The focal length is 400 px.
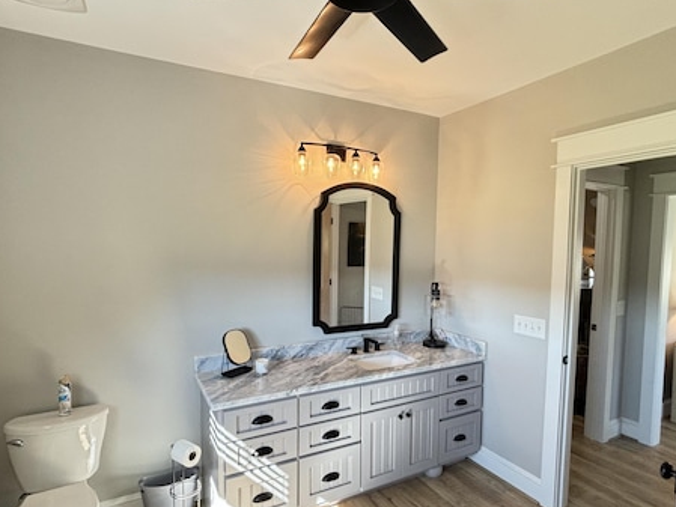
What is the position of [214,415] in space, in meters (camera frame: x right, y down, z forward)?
(-0.62, 0.82, 1.94)

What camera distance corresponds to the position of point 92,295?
2.10 meters

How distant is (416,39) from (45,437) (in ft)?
7.81

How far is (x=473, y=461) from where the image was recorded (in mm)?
2869

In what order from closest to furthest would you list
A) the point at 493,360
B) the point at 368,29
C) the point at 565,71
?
the point at 368,29 → the point at 565,71 → the point at 493,360

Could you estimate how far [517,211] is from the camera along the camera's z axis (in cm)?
262

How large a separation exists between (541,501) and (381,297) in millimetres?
1631

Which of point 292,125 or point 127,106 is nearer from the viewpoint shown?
point 127,106

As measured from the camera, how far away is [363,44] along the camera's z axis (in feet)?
6.80

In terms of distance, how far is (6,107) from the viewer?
1.93m

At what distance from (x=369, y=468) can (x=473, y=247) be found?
1672mm

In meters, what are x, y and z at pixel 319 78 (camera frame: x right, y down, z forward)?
(-0.11, -1.08, 2.52)

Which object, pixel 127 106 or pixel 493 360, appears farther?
pixel 493 360

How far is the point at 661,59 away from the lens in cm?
195

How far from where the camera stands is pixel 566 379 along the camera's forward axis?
92.0 inches

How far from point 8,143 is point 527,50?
8.70ft

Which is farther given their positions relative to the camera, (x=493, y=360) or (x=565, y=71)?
(x=493, y=360)

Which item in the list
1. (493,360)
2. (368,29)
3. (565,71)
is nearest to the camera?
(368,29)

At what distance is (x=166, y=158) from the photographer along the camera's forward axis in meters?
2.27

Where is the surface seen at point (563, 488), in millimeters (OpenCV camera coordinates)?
(1361, 1420, 2351)

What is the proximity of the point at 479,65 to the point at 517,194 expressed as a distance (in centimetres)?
84

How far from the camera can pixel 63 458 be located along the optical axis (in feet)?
6.07

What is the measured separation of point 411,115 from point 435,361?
6.04 feet
